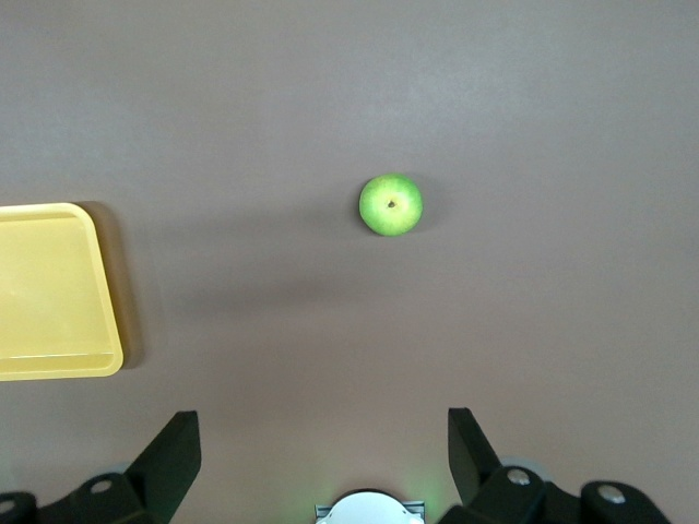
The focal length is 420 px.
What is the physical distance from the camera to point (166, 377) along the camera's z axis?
665 millimetres

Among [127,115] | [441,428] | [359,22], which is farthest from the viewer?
[441,428]

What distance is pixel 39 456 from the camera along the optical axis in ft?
2.349

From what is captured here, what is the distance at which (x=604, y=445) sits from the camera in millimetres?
660

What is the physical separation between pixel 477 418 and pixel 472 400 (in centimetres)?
3.5

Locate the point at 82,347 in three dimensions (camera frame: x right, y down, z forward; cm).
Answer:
(-42.3, 13.2, 65.7)

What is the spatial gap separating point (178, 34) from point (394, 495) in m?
0.760

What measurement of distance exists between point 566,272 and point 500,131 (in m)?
0.218

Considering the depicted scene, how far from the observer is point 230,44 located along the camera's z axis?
53.5 cm

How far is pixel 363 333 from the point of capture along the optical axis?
2.064 ft

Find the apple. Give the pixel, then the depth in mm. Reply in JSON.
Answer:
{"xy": [391, 204], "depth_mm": 514}

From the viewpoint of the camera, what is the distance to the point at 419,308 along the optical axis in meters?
0.615

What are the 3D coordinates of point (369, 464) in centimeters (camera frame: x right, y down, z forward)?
(2.9, 32.9, 68.9)

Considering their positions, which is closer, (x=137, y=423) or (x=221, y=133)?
(x=221, y=133)

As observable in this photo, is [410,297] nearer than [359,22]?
No

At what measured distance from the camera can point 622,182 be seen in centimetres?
55.6

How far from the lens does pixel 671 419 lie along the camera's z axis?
0.643 metres

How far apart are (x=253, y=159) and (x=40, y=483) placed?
2.240 ft
